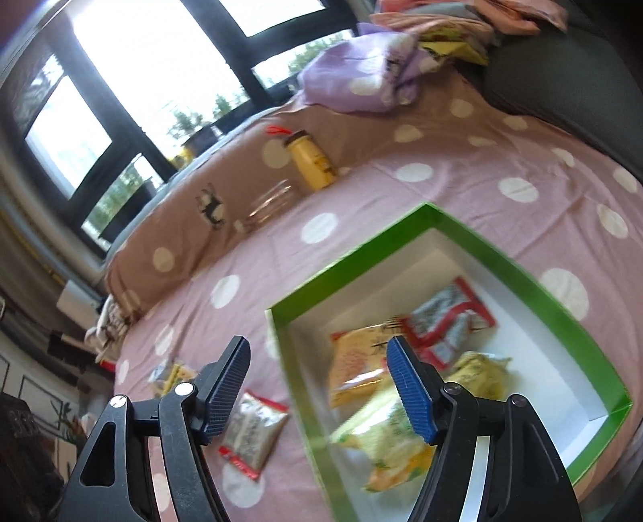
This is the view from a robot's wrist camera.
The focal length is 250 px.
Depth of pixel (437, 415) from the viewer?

6.4 cm

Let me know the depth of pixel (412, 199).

35.2 cm

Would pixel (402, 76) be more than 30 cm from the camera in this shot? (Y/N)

Y

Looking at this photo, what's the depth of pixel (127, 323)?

60.5 cm

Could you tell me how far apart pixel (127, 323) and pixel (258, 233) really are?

54.7 cm

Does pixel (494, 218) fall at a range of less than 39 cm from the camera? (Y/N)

Y

